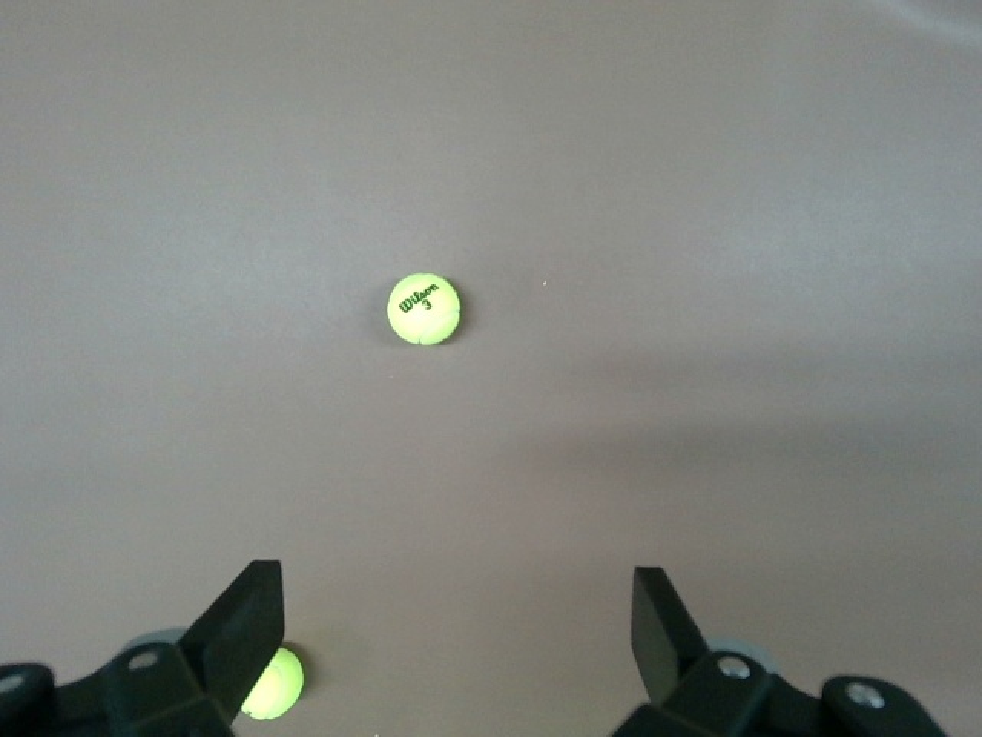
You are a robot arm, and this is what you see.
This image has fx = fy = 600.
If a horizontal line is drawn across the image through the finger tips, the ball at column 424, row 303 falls above it.
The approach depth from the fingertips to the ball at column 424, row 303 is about 39.2 cm.
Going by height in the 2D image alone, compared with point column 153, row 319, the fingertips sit lower.
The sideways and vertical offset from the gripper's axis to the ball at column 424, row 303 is 5.6 cm left and 9.4 cm up.
